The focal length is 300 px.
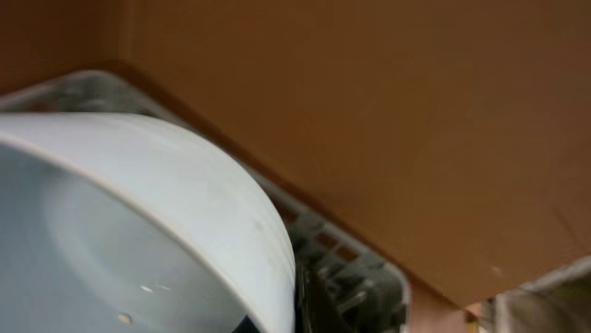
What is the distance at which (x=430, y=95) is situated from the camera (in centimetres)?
37.4

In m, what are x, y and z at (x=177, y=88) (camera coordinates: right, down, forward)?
(-0.189, -0.127, 0.491)

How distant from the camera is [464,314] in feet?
1.88

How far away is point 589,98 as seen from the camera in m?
0.33

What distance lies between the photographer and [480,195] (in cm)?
41.8

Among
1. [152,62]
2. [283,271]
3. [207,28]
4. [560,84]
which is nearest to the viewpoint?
[283,271]

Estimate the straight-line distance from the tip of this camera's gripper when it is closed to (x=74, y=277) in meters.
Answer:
0.10

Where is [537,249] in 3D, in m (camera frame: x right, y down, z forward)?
(0.359, 0.122, 0.434)

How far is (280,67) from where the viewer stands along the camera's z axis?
0.42 meters

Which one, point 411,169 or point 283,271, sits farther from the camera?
point 411,169

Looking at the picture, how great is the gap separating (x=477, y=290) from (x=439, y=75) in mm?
391

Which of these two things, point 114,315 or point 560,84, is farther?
point 560,84

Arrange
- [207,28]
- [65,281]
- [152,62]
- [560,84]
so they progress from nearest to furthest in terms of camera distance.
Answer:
1. [65,281]
2. [560,84]
3. [207,28]
4. [152,62]

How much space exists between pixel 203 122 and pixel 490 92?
1.380ft

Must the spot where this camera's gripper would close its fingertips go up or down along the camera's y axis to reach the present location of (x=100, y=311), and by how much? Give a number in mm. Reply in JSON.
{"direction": "down", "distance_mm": 27}

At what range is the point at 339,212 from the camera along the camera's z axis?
520 mm

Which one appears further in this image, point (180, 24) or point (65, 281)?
point (180, 24)

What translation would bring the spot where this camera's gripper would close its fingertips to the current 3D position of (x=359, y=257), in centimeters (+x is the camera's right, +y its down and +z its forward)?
(8.7, 8.5, 29.6)

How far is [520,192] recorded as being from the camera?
15.66 inches

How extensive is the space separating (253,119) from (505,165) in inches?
14.11

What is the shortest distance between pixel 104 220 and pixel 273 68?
1.111ft

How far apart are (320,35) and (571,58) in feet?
0.89

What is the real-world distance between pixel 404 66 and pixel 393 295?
0.29 metres

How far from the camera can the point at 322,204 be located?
1.716 feet

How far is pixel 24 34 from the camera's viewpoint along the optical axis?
357 mm

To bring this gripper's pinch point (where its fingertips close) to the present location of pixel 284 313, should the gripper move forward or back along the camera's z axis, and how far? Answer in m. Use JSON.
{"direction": "back", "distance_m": 0.026}

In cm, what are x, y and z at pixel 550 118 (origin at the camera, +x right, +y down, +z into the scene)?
(30.0, -5.4, 34.5)
